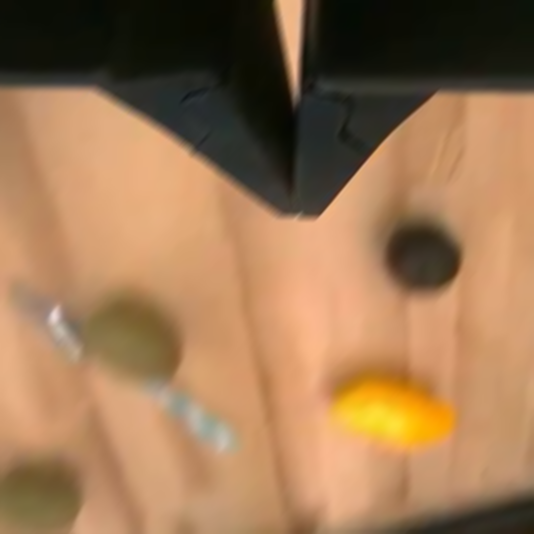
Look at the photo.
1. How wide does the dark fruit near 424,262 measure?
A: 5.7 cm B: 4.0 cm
A: 5.7 cm
